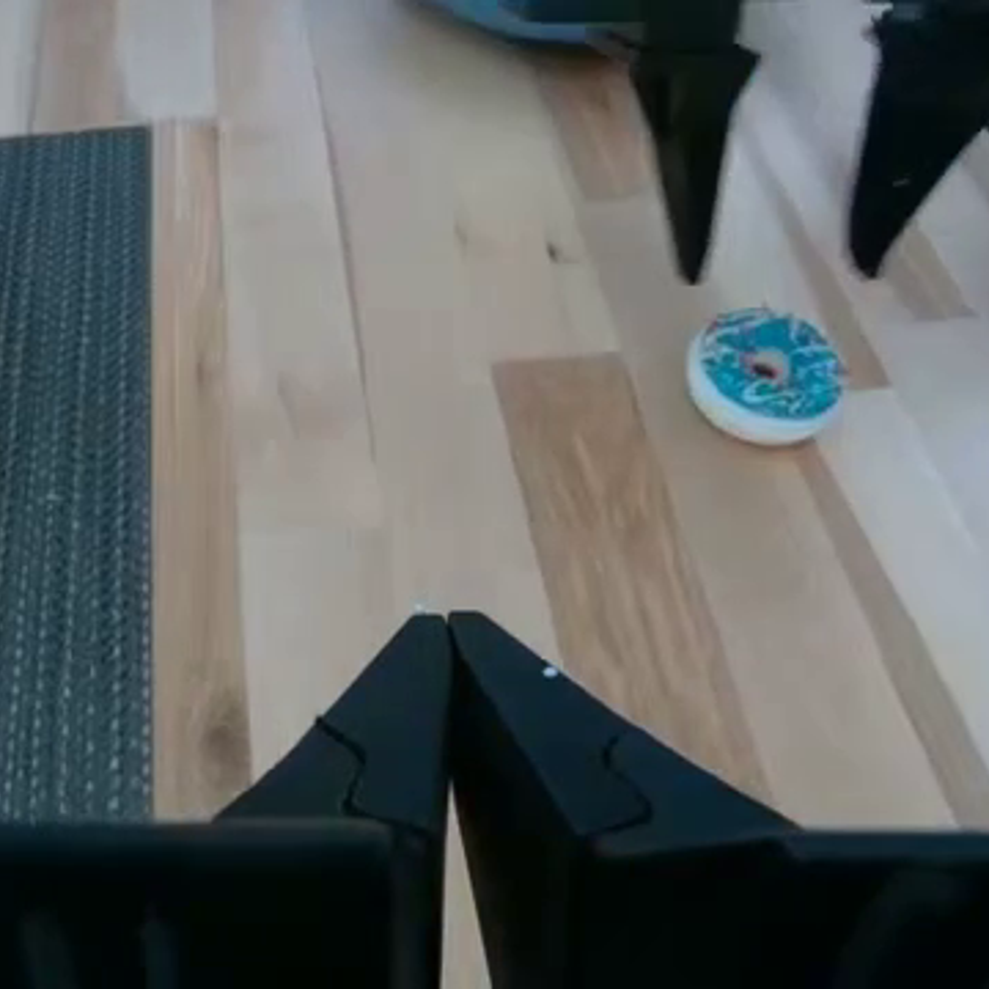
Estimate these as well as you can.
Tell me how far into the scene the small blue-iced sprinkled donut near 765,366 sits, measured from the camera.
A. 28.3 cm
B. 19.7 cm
A

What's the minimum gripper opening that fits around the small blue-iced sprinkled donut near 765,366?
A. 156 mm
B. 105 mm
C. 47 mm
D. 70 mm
C

